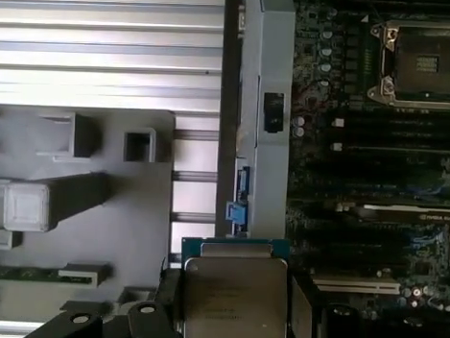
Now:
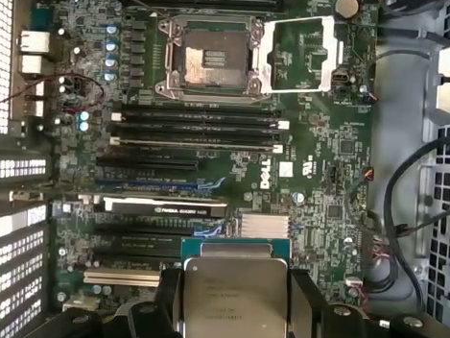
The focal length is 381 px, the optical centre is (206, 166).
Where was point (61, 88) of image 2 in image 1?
hidden
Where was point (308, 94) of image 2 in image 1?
out of view
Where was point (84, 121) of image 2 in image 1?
[301, 126]
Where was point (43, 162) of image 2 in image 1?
hidden
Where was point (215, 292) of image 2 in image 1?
moved
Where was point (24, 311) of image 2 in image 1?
hidden
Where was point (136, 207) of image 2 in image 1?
[400, 215]
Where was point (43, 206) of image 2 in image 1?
hidden
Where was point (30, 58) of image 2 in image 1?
hidden
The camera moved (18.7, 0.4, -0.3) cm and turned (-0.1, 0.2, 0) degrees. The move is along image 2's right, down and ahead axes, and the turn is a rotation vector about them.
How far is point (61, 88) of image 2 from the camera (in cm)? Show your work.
Match in image 1: hidden, so can't triangulate
Depth ~ 32.8 cm
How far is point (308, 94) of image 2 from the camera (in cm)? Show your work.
Match in image 1: out of view, so can't triangulate
Depth ~ 33.8 cm
